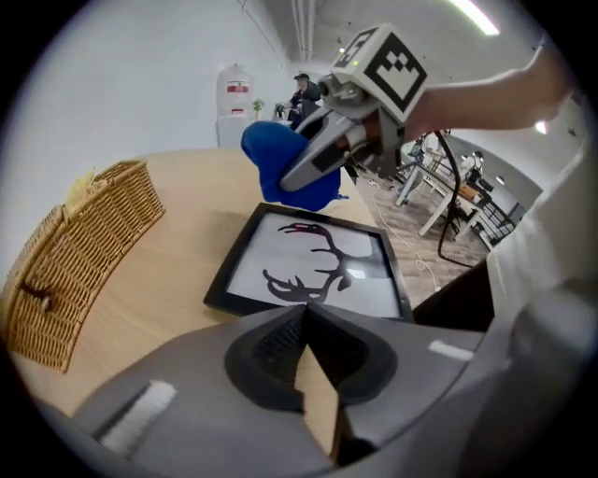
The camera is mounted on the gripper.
Operator: The spot at (429,198) and the spot at (384,173): which of them is farther from the lens?
Options: the spot at (429,198) | the spot at (384,173)
Robot: the spot at (429,198)
Operator: Estimate depth: the spot at (389,246).
Options: 90 millimeters | 187 millimeters
Robot: 187 millimeters
Operator: Give the depth of the spot at (306,249) relative to the camera.
Options: 499 millimeters | 164 millimeters | 286 millimeters | 94 millimeters
Robot: 164 millimeters
Operator: Where along the depth axis is the spot at (390,208), counting from the camera?
Options: 1107 millimeters | 1916 millimeters
Robot: 1916 millimeters
Operator: The spot at (418,239) or the spot at (201,145), which one's closer?
Options: the spot at (201,145) | the spot at (418,239)
Robot: the spot at (201,145)
Operator: How far is the spot at (418,239) away from the spot at (201,145)?
Options: 2526 millimeters | 4683 millimeters | 1363 millimeters | 8681 millimeters
Robot: 2526 millimeters
Operator: how far apart the spot at (389,246) and the spot at (390,208)
Options: 2167 millimeters | 6725 millimeters | 3818 millimeters | 1230 millimeters
Robot: 2167 millimeters
